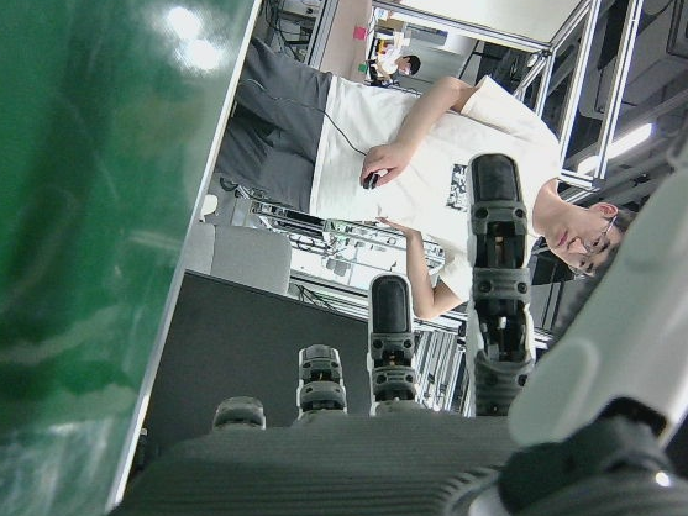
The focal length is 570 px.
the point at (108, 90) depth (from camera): 12.5 cm
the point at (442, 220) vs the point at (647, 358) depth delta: 142.1 cm
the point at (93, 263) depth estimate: 13.7 cm
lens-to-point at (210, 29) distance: 17.6 cm
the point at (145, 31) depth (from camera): 13.5 cm
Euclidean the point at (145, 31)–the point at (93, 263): 5.6 cm
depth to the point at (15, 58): 9.3 cm
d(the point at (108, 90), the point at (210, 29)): 6.3 cm
